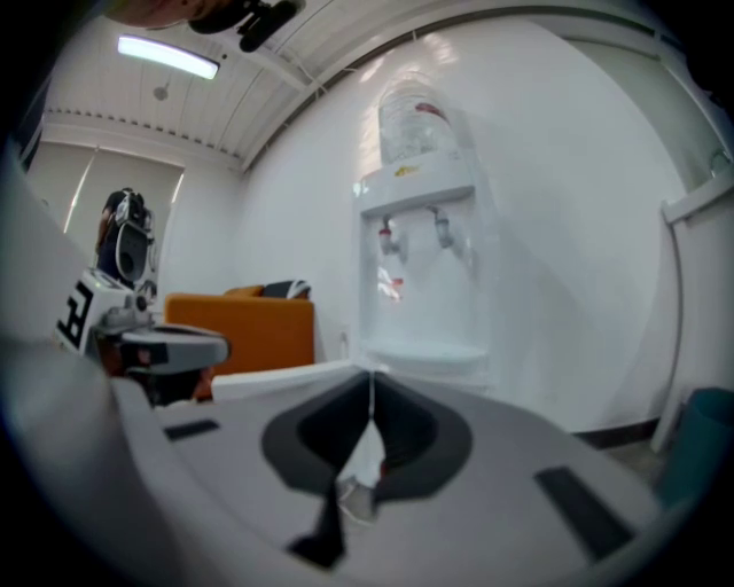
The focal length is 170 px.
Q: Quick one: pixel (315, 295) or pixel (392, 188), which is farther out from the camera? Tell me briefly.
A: Pixel (315, 295) lies farther out.
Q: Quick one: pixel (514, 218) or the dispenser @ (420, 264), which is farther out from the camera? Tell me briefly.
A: Pixel (514, 218) lies farther out.
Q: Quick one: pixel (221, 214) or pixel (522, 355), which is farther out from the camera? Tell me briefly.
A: Pixel (221, 214) lies farther out.
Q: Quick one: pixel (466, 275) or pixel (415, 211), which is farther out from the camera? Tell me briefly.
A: Pixel (415, 211) lies farther out.
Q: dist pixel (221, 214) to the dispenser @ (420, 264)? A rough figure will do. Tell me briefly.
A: 318 cm
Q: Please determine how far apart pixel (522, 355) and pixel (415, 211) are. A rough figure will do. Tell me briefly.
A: roughly 50 cm
